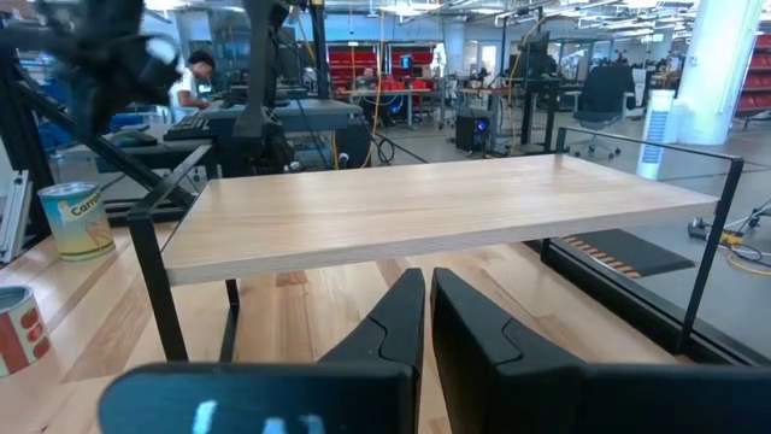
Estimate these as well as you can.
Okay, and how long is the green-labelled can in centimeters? 11.7
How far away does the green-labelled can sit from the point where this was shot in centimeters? 55.8
